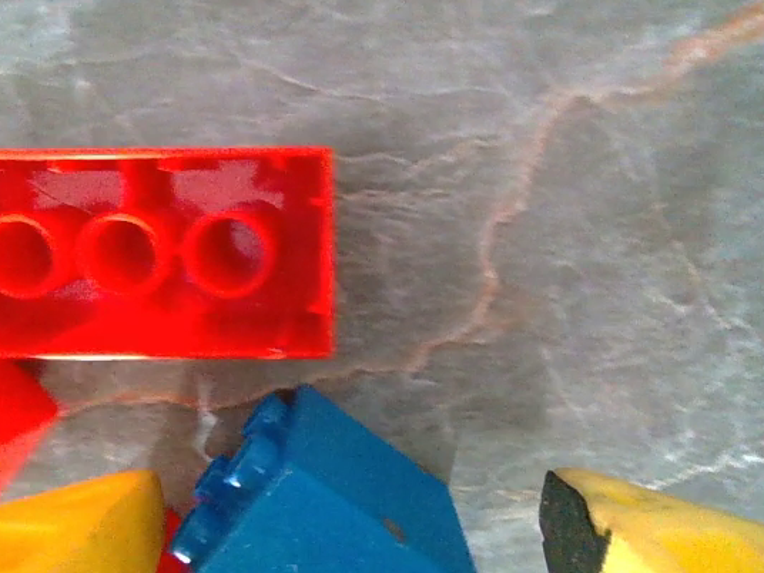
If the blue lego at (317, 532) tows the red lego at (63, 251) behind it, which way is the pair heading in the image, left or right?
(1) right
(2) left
1
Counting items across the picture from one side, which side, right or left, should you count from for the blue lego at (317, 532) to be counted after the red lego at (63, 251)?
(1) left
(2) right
1
